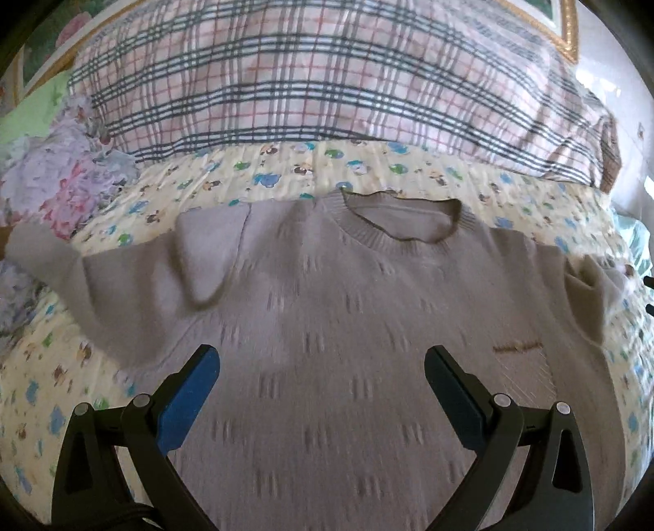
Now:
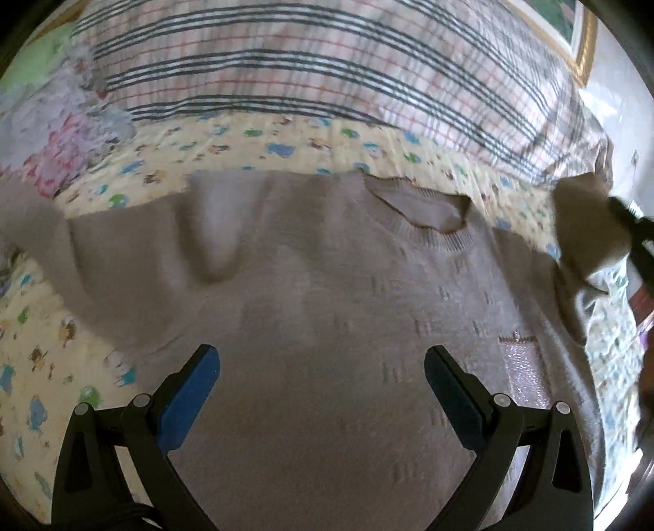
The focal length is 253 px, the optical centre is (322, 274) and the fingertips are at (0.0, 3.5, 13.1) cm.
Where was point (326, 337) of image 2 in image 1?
[299, 355]
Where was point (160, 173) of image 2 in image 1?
[160, 212]
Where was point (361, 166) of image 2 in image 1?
[343, 186]
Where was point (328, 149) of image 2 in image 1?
[312, 172]
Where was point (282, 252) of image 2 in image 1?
[261, 278]
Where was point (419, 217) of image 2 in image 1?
[403, 229]
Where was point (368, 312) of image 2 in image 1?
[342, 330]
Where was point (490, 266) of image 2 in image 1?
[485, 270]
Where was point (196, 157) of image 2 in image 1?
[191, 194]
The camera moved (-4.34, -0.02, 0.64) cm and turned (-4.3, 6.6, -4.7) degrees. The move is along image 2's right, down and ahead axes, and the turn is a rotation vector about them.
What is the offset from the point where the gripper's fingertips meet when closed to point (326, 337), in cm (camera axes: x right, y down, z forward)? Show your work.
Match in image 1: (299, 355)
Lens distortion: small
Without the rotation = (299, 355) rotated by (4.3, -6.6, 4.7) degrees = (264, 332)
Parallax in x = 264 - 326 = -62 px
Pixels from centre = 264 - 322 = -58 px
Depth = (focal length * move right - pixels from centre * move ahead) / parallax = (253 * (-4.34) - (-58) * 0.64) / (-62) = (-1098.02 - (-37.12)) / (-62) = -1060.9 / (-62) = 17.1 cm
Right of the camera = (x - centre x) * depth / focal length = (326 - 322) * 17.1 / 253 = 0.3 cm
Down from the camera = (y - centre y) * depth / focal length = (337 - 274) * 17.1 / 253 = 4.3 cm
From the fingertips = (right, down, depth) - fingertips = (0.3, 4.3, 17.1) - (0.0, 3.5, 13.1) = (0.3, 0.8, 4.0) cm
If I closed now, would that point be between the fingertips? no
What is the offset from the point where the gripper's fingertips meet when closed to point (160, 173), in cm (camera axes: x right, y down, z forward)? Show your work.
Match in image 1: (160, 212)
Lens distortion: large, but it mostly cancels out here
Without the rotation = (160, 212) rotated by (4.3, -6.6, 4.7) degrees = (118, 169)
Parallax in x = 118 - 160 = -42 px
Pixels from centre = 118 - 322 = -204 px
Depth = (focal length * move right - pixels from centre * move ahead) / parallax = (253 * (-4.34) - (-204) * 0.64) / (-42) = (-1098.02 - (-130.56)) / (-42) = -967.46 / (-42) = 23.0 cm
Right of the camera ≈ -18.7 cm
Down from the camera ≈ -11.6 cm
From the fingertips = (right, down, depth) - fingertips = (-18.7, -11.6, 23.0) - (0.0, 3.5, 13.1) = (-18.7, -15.1, 9.9) cm
If I closed now, would that point be between the fingertips? no
